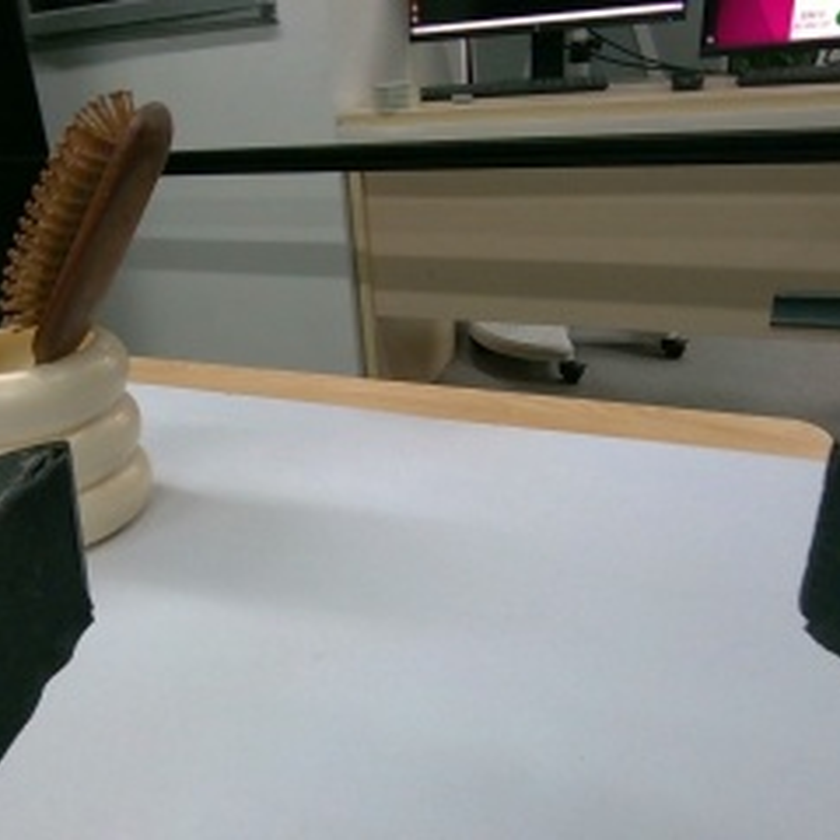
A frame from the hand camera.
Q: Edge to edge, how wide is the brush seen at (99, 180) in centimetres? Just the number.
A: 4.5
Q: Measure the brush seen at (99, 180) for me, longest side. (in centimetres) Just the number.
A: 11.1
